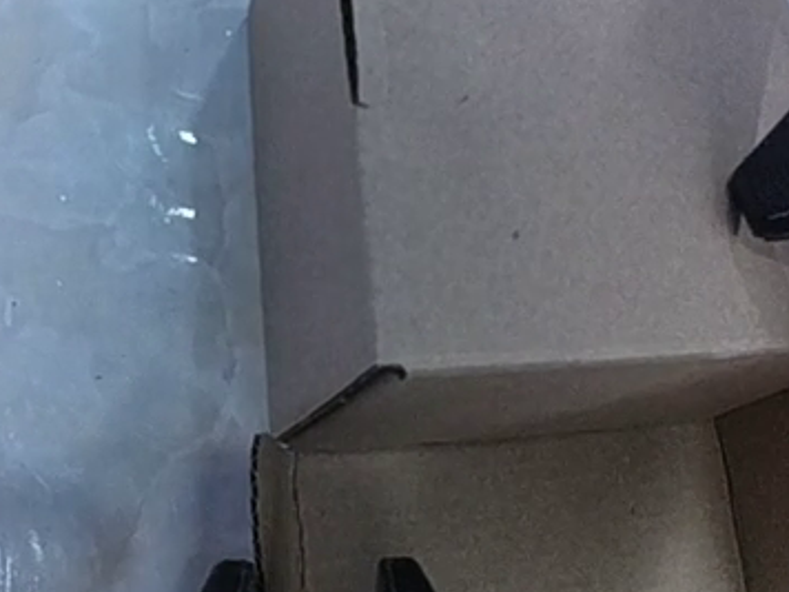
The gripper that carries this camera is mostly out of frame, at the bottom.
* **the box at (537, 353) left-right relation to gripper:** right
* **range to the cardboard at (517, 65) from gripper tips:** 3 in
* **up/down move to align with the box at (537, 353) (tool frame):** up 1 in
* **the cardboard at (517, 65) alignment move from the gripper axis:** right 1 in, up 2 in
